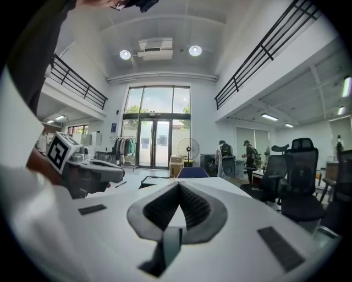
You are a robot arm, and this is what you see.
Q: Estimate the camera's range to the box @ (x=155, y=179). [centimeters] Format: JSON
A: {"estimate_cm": 62}
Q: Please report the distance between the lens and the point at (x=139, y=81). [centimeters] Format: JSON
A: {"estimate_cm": 395}
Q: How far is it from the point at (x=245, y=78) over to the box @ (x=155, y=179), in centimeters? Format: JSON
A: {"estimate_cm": 363}
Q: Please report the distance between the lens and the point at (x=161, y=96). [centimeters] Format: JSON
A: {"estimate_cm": 428}
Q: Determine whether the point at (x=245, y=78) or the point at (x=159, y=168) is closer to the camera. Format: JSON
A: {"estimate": "point at (x=245, y=78)"}
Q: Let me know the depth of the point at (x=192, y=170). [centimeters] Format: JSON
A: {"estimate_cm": 107}
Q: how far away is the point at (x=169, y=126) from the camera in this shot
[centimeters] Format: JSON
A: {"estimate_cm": 413}
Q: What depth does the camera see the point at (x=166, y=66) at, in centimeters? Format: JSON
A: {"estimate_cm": 383}
